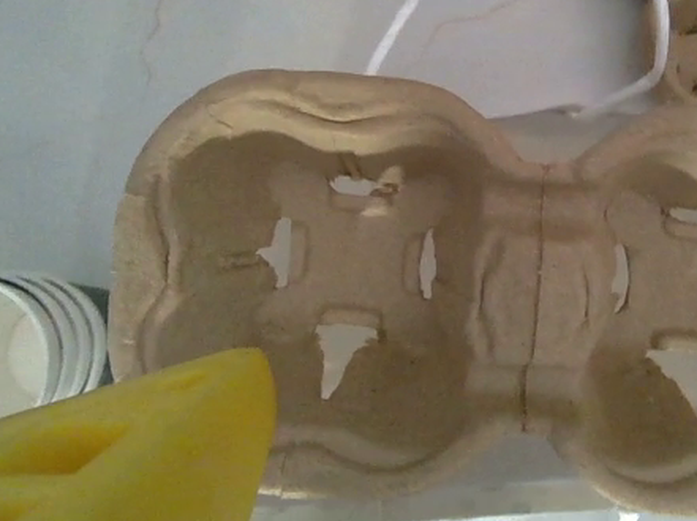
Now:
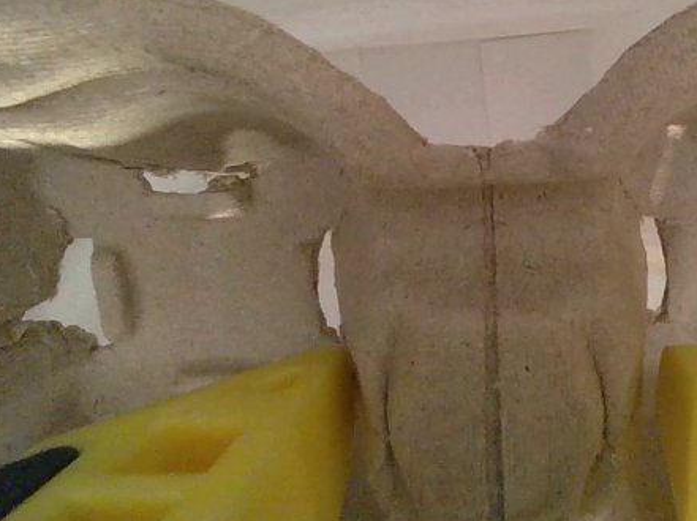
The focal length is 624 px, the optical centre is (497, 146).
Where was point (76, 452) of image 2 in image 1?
on the gripper
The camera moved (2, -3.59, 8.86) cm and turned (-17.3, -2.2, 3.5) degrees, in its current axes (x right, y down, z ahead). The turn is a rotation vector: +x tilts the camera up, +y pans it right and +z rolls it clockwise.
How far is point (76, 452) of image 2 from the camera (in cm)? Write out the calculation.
Same point in image 1: it moves with the camera, so can't triangulate
Depth: about 6.3 cm
